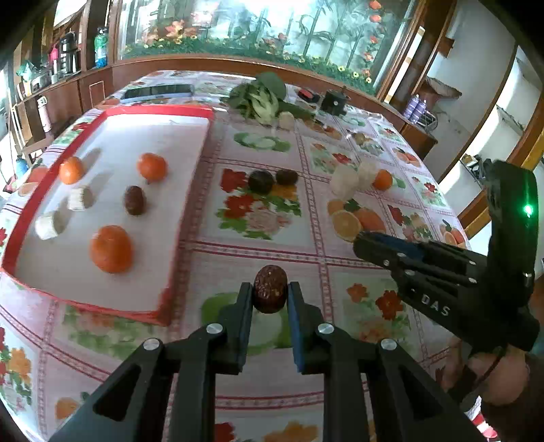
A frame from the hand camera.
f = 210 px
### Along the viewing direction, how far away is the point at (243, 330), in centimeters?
7.8 cm.

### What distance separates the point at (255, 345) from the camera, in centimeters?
13.5 cm.

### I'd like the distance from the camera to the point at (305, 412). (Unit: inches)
4.2 in.

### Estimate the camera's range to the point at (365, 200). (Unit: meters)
0.270 m.

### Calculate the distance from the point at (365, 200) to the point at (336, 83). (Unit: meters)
1.203 m.

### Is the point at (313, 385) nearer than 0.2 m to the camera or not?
Yes.

